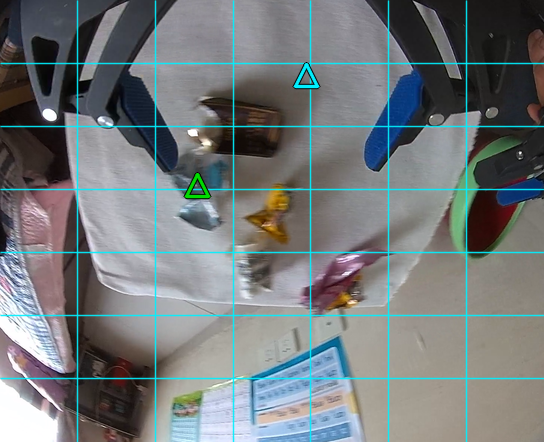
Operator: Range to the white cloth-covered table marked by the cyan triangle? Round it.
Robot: About 19 centimetres.
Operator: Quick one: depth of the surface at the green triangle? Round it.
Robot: About 21 centimetres.
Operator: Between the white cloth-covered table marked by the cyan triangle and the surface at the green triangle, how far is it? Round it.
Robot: About 15 centimetres.
